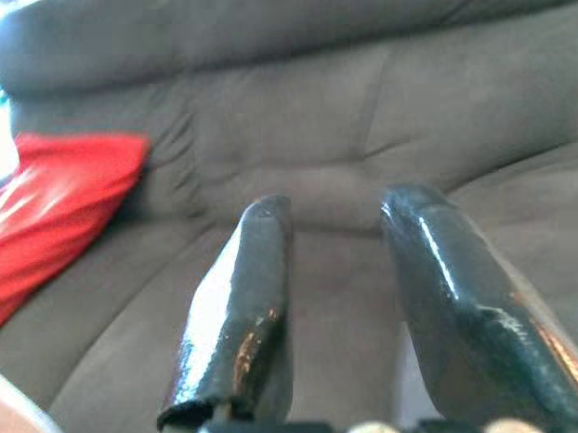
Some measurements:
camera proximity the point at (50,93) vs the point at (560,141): point at (560,141)
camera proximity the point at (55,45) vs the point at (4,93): point at (55,45)
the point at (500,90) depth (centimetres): 49.9
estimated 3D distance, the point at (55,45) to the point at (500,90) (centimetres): 93.5
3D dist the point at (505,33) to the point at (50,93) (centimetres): 101.1
